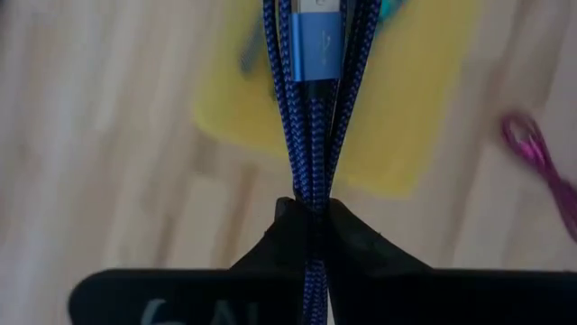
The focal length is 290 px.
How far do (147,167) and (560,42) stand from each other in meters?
0.427

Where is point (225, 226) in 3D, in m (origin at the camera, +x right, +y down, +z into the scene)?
(-0.066, 0.062, 0.299)

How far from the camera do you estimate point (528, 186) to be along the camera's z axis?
28.2cm

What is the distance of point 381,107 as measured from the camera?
28.6 centimetres

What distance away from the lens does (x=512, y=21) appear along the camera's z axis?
0.280 m

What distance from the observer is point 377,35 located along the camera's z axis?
286mm

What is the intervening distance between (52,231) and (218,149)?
0.663 ft

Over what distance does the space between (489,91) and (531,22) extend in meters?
0.077

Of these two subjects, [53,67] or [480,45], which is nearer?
[480,45]

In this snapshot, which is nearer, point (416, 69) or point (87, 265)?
point (416, 69)

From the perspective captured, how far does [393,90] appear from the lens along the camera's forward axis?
0.286 metres

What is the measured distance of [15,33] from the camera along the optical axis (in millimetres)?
307

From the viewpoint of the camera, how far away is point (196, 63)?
11.75 inches

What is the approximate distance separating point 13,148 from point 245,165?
0.253 meters

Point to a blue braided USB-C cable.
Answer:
(310,117)

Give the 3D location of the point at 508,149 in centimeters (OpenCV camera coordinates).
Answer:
(21.3, -1.6, 28.2)

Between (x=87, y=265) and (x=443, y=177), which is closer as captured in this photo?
(x=443, y=177)

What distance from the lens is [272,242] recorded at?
0.071 metres
